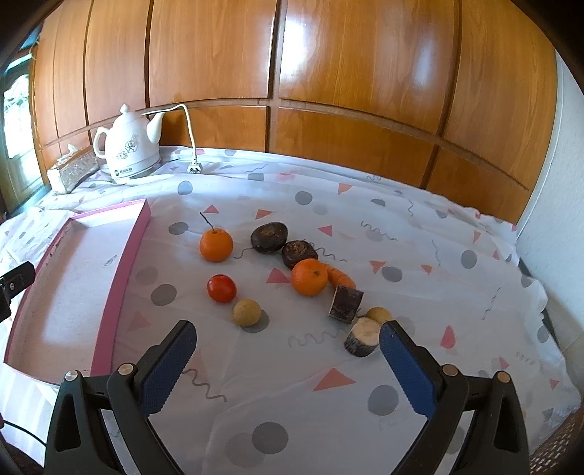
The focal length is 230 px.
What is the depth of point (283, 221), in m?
0.34
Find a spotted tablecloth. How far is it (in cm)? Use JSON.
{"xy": [420, 255], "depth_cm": 31.1}
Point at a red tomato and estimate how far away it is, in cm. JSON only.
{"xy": [222, 288], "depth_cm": 21.1}
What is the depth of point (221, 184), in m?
0.38
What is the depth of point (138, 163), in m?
0.42
